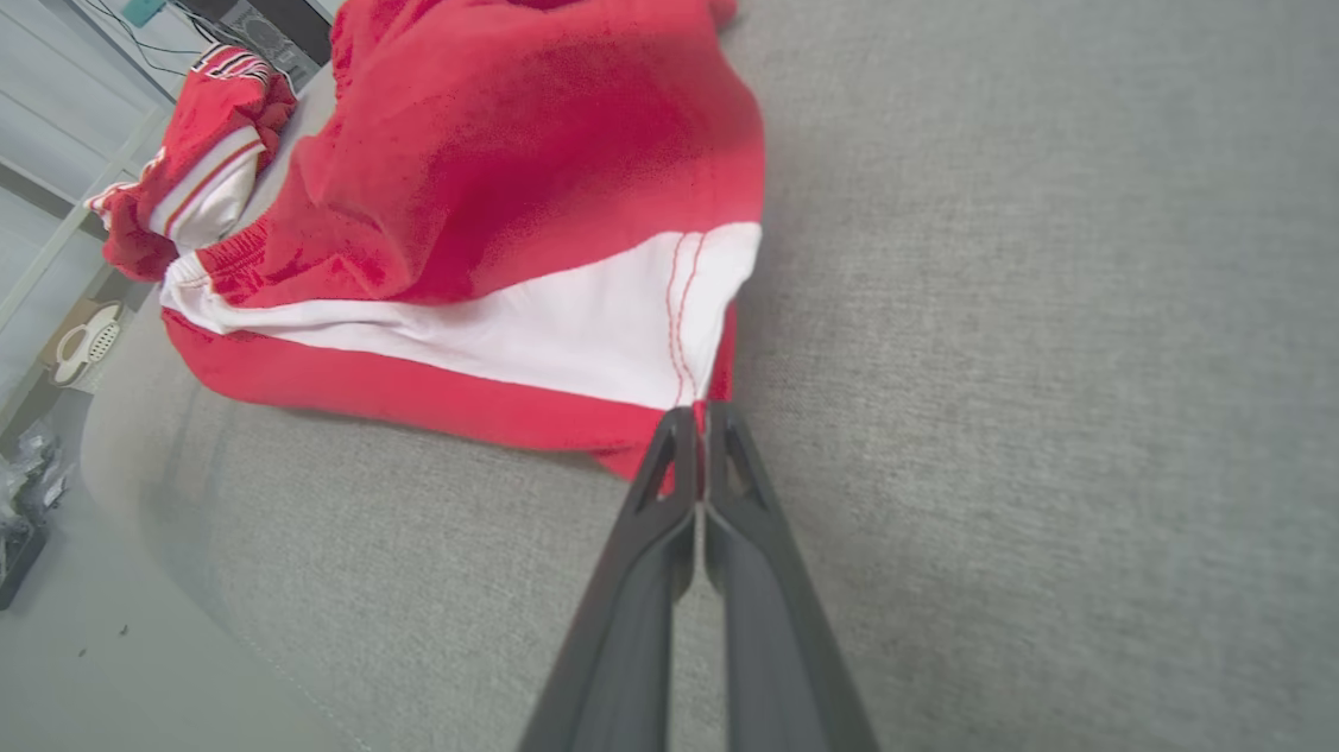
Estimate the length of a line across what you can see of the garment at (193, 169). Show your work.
Real span: about 18.8 cm
Edges: (117, 268), (271, 68)
Span in the image = sqrt((271 - 117)^2 + (268 - 68)^2) = 252 px
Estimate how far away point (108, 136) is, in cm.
177.4
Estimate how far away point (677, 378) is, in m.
0.133
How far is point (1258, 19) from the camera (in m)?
0.126
